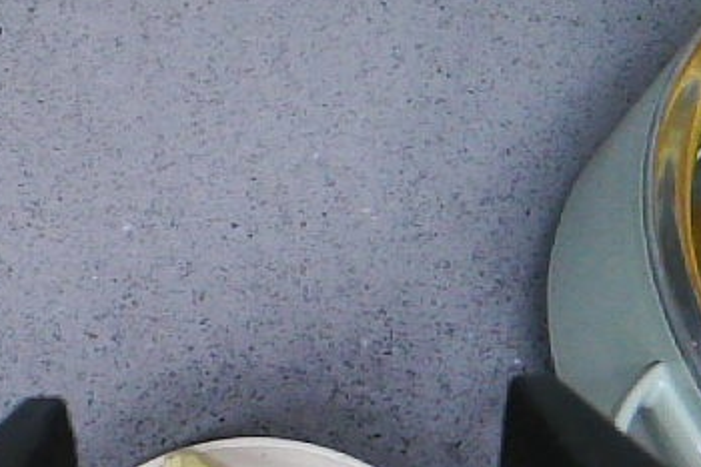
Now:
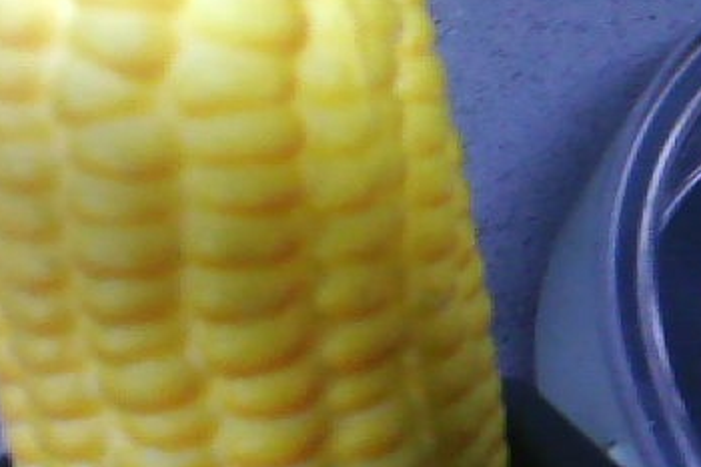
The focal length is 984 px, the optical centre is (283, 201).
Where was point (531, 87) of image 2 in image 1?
[530, 72]
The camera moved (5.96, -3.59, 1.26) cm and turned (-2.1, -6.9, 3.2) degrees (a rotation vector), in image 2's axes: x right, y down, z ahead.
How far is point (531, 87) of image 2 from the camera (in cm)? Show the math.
Same point in image 1: (530, 72)
Lens distortion: small
Corrected for the turn = (530, 72) rotated by (2.1, 6.9, -3.2) degrees = (653, 12)
Parallax in x = 653 - 531 = 122 px
Pixels from centre = 653 - 283 = 370 px
Depth = (focal length * move right - pixels from centre * move ahead) / parallax = (984 * 5.96 - 370 * 1.26) / 122 = (5864.64 - 466.2) / 122 = 5398.44 / 122 = 44.2 cm
